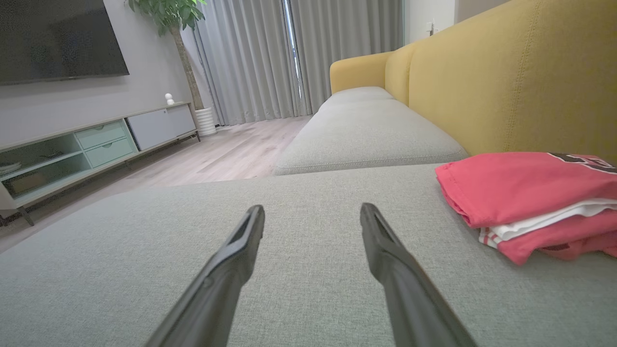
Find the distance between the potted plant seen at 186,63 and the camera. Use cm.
The camera depth at the potted plant seen at 186,63 is 302 cm.
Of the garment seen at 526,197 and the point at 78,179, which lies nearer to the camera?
From the camera's viewpoint, the closer of the garment seen at 526,197 and the point at 78,179 is the garment seen at 526,197.
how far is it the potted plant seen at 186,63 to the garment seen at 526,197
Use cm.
Taking depth into account, the potted plant seen at 186,63 and the garment seen at 526,197 are 371 cm apart.
